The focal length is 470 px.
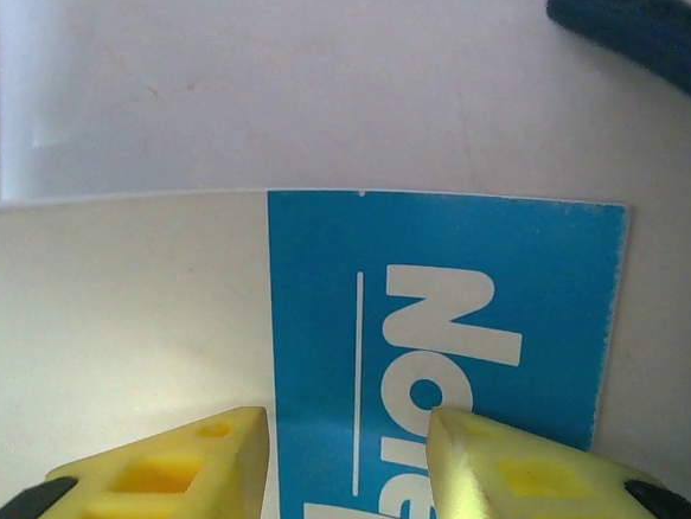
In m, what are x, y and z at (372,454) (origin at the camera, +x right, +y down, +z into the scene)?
(0.006, 0.041, 0.098)

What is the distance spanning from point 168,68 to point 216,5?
0.021 metres

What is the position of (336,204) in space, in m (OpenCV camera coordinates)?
(-0.002, -0.011, 0.091)

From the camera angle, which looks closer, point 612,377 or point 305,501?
point 612,377

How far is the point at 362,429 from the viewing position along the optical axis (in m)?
0.098

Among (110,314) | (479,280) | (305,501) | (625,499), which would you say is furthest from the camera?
(110,314)

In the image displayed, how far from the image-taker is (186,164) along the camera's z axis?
0.383 feet

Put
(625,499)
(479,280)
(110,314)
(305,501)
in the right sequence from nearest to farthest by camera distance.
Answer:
(625,499)
(479,280)
(305,501)
(110,314)

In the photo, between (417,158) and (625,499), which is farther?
(417,158)

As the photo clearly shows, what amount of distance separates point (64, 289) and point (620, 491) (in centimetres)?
15.4

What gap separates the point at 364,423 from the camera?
0.318 ft

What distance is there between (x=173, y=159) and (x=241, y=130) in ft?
0.081

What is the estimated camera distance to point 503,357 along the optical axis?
81 mm

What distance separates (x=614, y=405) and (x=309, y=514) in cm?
7.2

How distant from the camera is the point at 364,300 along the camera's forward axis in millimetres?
92

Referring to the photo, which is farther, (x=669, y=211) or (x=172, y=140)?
(x=172, y=140)

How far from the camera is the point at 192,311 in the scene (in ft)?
0.387

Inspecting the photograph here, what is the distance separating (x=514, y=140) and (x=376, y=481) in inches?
2.91

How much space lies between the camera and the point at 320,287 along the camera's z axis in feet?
0.314

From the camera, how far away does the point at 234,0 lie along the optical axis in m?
0.100

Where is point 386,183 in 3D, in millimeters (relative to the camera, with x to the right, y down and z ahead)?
(8, -15, 90)

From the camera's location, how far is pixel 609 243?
0.072 meters

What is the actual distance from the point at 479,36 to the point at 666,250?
4.4 centimetres
